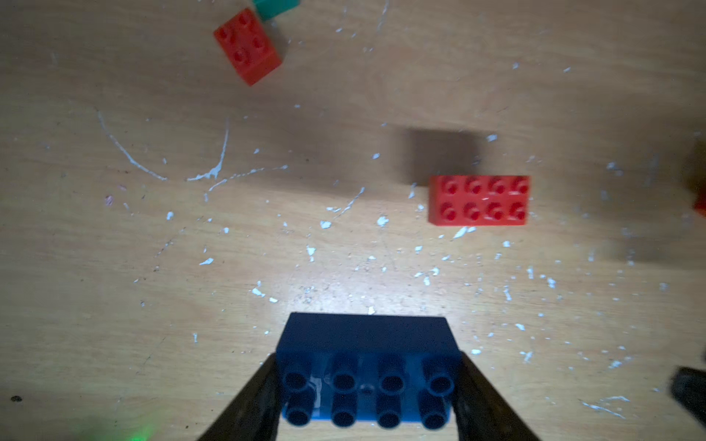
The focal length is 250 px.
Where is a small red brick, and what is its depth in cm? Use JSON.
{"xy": [246, 44], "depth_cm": 17.4}
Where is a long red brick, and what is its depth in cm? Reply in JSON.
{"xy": [480, 201], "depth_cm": 16.1}
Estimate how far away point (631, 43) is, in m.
0.209
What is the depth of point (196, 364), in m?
0.228
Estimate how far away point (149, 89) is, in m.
0.190
